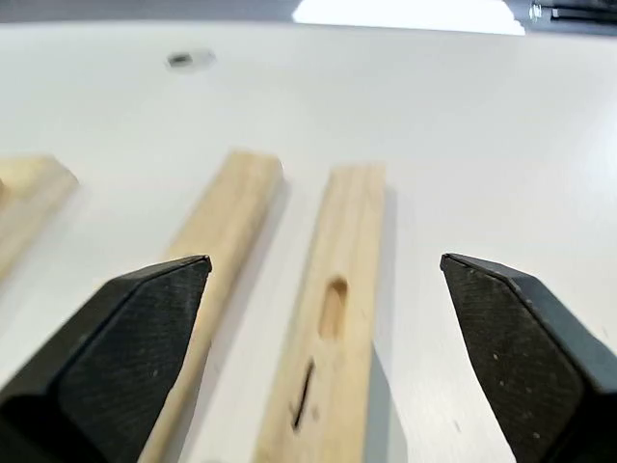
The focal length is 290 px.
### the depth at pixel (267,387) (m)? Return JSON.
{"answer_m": 0.129}

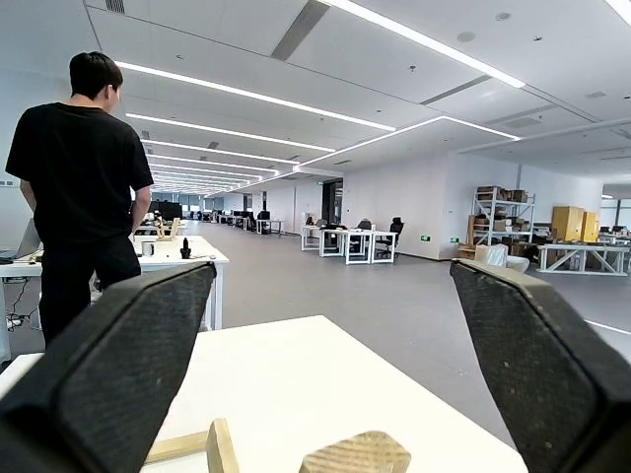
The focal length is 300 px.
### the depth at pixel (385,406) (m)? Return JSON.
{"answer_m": 0.512}

